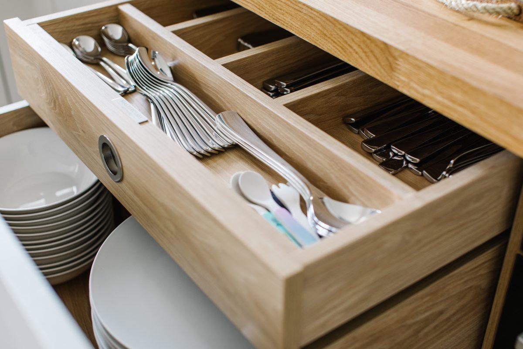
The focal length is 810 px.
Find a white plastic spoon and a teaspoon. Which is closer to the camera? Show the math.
White plastic spoon: at (266, 201), depth ≈ 84.8 cm
Teaspoon: at (100, 74), depth ≈ 106.6 cm
Compare the depths: 84.8 < 106.6
Answer: white plastic spoon
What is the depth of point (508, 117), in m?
0.745
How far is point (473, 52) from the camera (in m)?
0.809
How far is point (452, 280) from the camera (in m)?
0.863
